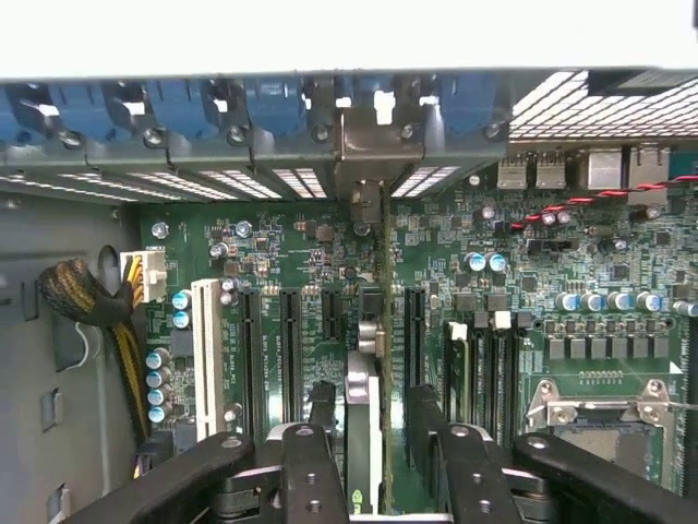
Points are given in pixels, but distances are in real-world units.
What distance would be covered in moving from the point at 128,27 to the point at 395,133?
6.1 cm

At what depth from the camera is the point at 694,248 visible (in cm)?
21.3

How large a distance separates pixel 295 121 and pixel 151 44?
3.8cm

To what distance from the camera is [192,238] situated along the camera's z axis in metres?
0.214

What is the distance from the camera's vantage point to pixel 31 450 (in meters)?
0.151

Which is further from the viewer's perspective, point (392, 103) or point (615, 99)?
point (615, 99)

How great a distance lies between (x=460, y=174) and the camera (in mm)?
132

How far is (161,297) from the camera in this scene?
21.4 centimetres

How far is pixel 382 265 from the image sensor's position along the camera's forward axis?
0.204 m

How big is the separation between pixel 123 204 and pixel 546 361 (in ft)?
0.733

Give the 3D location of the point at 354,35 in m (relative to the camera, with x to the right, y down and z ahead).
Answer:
(0.001, -0.033, 0.061)

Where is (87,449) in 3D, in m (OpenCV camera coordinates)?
(-0.111, 0.078, 0.181)

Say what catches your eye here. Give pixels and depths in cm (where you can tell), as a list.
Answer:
- gpu (370, 361)
- green motherboard (611, 251): 21.3 cm

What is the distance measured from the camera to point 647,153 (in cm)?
18.1

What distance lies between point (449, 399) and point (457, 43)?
0.186 metres

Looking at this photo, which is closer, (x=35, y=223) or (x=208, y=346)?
(x=35, y=223)

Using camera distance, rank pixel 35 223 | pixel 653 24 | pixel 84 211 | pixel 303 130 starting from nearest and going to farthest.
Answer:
pixel 653 24 → pixel 303 130 → pixel 35 223 → pixel 84 211

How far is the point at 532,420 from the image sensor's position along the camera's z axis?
0.705 feet
